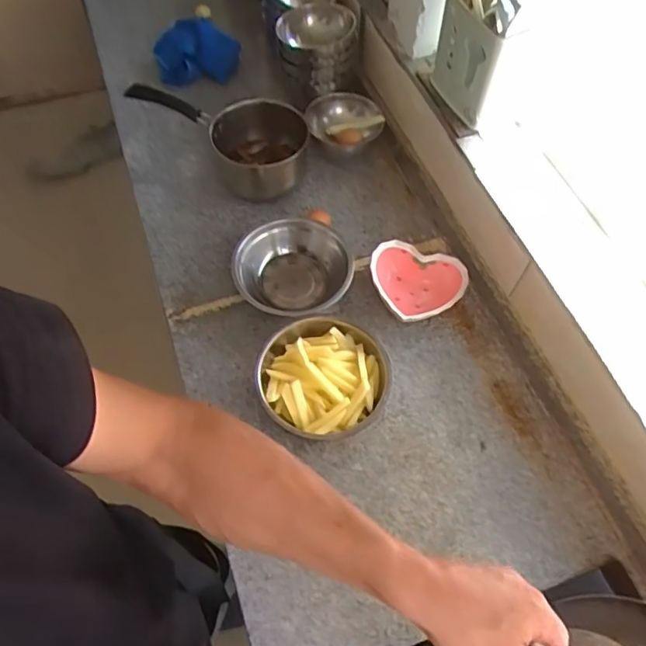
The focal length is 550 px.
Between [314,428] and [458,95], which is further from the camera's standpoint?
[458,95]

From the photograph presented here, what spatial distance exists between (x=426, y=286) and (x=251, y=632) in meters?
0.543

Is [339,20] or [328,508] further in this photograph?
[339,20]

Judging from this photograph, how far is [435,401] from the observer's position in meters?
0.791

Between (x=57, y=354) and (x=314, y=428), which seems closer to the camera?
(x=57, y=354)

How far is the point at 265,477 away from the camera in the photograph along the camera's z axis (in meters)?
0.399

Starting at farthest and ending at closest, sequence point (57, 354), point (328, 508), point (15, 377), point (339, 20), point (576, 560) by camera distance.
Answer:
point (339, 20), point (576, 560), point (328, 508), point (57, 354), point (15, 377)

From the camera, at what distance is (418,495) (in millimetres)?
724

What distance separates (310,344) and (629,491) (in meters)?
0.452

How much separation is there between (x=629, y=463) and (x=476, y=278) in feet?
1.085

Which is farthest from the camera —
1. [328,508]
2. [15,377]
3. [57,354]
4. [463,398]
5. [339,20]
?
[339,20]

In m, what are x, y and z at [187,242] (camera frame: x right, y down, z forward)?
(-0.234, -0.139, 0.940)

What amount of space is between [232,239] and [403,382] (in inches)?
15.46

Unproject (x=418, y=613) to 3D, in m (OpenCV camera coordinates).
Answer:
(0.065, 0.199, 0.372)

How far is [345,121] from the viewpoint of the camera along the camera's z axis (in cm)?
101.2

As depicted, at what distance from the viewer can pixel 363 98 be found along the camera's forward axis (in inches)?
39.43

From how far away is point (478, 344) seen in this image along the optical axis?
33.26 inches

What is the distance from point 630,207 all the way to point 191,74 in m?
0.906

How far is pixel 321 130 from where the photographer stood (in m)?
1.028

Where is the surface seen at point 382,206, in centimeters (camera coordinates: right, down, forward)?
(10.7, -21.0, 98.5)

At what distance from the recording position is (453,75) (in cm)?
82.4

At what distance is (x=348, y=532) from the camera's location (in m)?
0.393

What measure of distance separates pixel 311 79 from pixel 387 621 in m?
0.888
